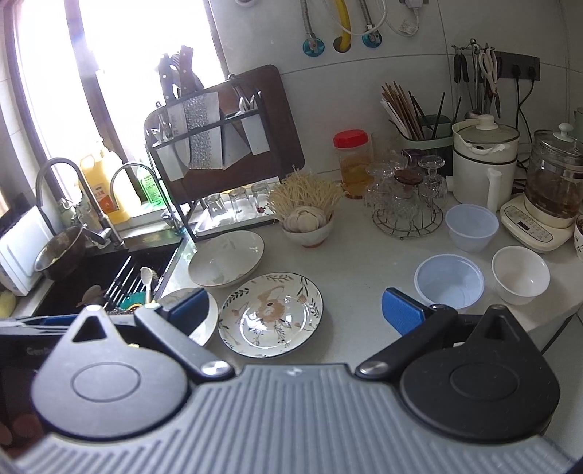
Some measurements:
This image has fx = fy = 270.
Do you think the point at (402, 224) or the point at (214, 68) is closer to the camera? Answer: the point at (402, 224)
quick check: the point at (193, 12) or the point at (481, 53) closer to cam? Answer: the point at (481, 53)
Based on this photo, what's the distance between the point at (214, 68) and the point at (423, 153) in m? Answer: 0.615 meters
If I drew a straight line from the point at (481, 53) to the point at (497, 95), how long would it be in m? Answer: 0.134 meters
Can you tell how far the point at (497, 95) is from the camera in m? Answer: 0.515 meters
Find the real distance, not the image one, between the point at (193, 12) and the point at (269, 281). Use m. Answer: 0.787 meters
